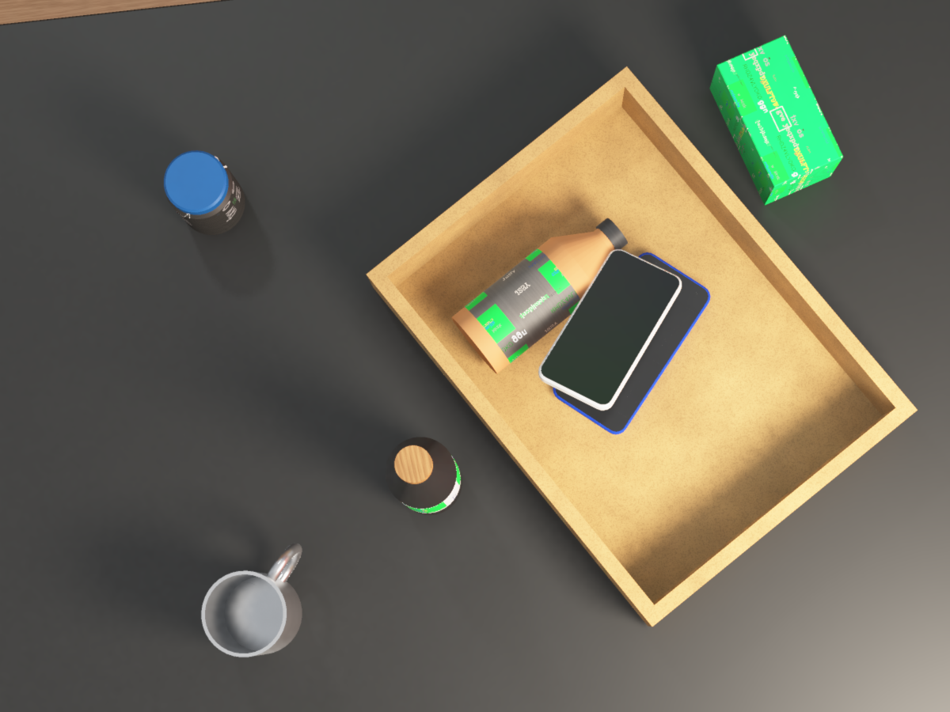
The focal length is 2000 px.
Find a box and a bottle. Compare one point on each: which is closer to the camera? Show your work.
Box: at (775, 119), depth ≈ 177.6 cm
Bottle: at (423, 475), depth ≈ 159.8 cm
Comparison: 159.8 < 177.6
Closer to the camera: bottle
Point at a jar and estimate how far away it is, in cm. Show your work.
Position in the image: (204, 192)
Edge pixels: (179, 214), (229, 170)
Apparent size = √((229 − 179)² + (214 − 170)²) = 67 px
True size ≈ 6.0 cm
Distance from the camera = focal length × true size / apparent size = 2000 × 6.0 / 67 = 179.1 cm
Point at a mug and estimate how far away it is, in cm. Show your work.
Position in the image: (254, 609)
Edge pixels: (207, 634), (295, 592)
Apparent size = √((295 − 207)² + (634 − 592)²) = 98 px
True size ≈ 8.8 cm
Distance from the camera = focal length × true size / apparent size = 2000 × 8.8 / 98 = 179.6 cm
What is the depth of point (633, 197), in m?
1.853
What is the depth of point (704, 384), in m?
1.829
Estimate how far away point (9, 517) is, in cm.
183.8
